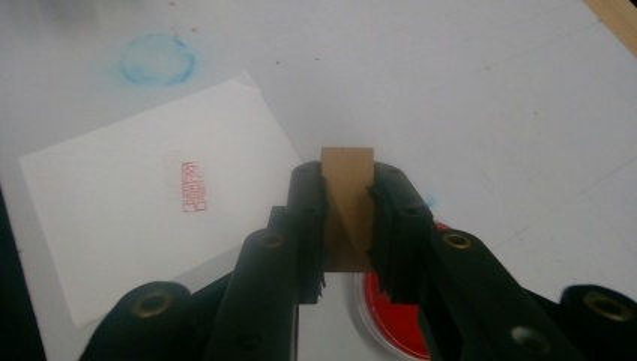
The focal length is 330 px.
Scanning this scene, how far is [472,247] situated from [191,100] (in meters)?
0.201

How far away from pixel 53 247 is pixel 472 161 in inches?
10.49

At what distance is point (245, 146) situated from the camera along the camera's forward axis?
0.212 meters

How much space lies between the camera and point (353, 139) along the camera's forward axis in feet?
0.741

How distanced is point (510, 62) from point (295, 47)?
0.182 m

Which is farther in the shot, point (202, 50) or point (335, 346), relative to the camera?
point (202, 50)

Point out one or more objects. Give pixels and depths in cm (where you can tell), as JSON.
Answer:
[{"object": "blue ring stain", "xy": [156, 59]}, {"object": "small brown wooden stamp", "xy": [347, 181], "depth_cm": 9.6}]

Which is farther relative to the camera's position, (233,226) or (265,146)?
(265,146)

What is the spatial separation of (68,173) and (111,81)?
6.6 cm

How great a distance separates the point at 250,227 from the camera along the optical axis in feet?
0.636

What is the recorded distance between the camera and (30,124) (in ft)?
0.645

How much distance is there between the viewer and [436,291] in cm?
6.9

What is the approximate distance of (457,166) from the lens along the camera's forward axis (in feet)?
0.760

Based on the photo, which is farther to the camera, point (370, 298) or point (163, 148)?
point (163, 148)

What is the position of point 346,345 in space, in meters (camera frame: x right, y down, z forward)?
(0.016, 0.091, 0.180)

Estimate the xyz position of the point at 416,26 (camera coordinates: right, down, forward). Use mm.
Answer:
(83, -129, 273)

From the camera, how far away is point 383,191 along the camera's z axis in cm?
8.9

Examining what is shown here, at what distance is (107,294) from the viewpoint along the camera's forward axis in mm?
172
